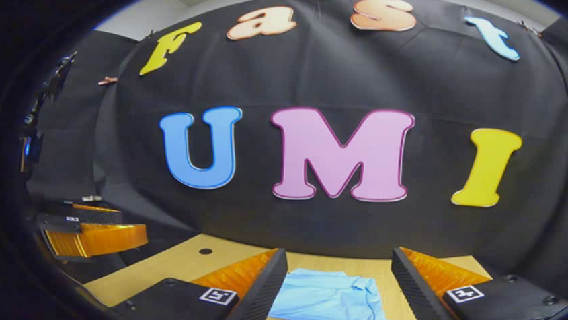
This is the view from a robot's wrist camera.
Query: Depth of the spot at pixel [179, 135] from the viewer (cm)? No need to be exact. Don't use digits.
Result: sixty-nine centimetres
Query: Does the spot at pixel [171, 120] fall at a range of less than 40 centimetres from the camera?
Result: nope
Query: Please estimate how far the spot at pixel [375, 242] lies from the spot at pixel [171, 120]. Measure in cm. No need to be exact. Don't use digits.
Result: eighty-three centimetres
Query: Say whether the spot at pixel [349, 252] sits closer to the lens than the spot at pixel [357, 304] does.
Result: nope
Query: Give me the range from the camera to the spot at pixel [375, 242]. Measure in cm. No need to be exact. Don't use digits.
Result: fifty-nine centimetres
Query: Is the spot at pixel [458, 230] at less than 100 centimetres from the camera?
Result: yep
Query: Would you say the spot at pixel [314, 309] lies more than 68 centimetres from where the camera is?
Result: nope
